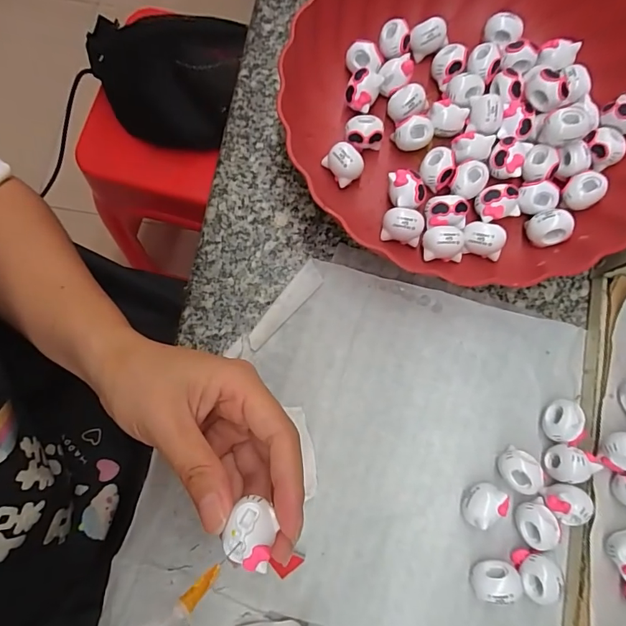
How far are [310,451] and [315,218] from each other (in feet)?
0.51

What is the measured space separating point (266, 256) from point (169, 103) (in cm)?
38.7

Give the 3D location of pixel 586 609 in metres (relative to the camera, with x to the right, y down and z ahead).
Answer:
(0.148, 0.162, 0.244)

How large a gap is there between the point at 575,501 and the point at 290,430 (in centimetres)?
17.5

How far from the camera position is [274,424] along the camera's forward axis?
0.18 metres

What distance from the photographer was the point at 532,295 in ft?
0.99

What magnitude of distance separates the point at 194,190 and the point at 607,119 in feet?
1.49

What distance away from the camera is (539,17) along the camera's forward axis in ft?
1.09

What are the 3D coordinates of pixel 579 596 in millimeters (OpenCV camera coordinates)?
(146, 157, 248)

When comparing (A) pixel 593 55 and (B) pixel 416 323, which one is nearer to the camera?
(B) pixel 416 323

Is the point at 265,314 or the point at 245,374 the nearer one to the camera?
the point at 245,374

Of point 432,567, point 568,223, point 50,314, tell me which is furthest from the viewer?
point 568,223

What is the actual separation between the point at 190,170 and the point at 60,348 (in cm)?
41.7

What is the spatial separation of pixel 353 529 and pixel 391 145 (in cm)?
25.5

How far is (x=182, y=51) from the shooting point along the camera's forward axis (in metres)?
0.55

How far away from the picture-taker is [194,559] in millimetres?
251

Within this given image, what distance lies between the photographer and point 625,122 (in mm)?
298

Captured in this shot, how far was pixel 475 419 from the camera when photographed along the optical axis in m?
0.28

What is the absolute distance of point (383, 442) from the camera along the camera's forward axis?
26.9 centimetres

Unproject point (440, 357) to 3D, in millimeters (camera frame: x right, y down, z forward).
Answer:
(81, 29, 285)

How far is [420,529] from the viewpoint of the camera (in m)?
0.26

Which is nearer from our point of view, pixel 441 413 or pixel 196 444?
pixel 196 444

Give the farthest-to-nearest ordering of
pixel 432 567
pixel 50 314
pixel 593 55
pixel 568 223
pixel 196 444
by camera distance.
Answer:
pixel 593 55
pixel 568 223
pixel 432 567
pixel 50 314
pixel 196 444
